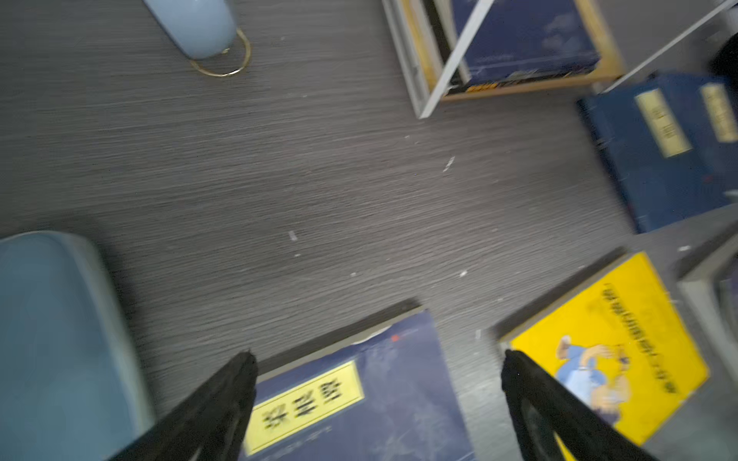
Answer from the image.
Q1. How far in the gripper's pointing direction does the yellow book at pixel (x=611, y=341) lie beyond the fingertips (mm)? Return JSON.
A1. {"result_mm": 125}

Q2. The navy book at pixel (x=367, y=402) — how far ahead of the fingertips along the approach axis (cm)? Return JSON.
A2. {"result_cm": 6.9}

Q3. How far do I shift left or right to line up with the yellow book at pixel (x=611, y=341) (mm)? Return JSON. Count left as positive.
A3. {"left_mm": -248}

